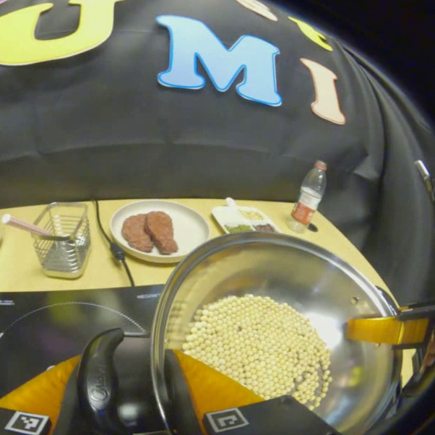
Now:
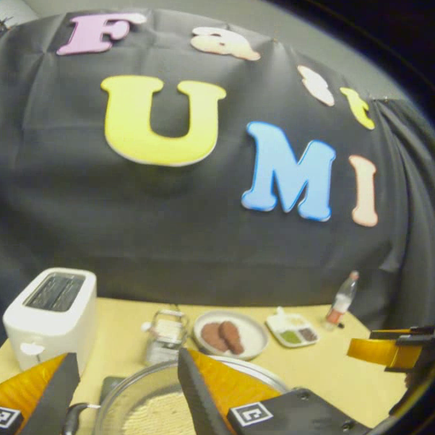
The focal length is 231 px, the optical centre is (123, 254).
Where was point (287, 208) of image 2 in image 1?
[221, 88]
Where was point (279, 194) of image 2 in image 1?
[207, 74]
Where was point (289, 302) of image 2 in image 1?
[242, 195]
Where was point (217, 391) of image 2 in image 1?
on the gripper
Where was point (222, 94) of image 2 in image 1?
out of view
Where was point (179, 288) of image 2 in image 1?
[96, 183]
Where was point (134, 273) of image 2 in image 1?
[39, 174]
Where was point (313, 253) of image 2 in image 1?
[265, 138]
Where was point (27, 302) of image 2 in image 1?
out of view
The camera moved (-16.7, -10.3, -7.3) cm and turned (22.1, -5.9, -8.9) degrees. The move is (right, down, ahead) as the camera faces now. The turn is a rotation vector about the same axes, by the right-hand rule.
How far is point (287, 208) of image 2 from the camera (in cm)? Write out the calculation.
Match in image 1: (221, 88)
Lens distortion: too large to triangulate
Depth: about 57.9 cm
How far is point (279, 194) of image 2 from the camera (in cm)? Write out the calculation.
Match in image 1: (207, 74)
Lens distortion: too large to triangulate
Depth: about 56.8 cm
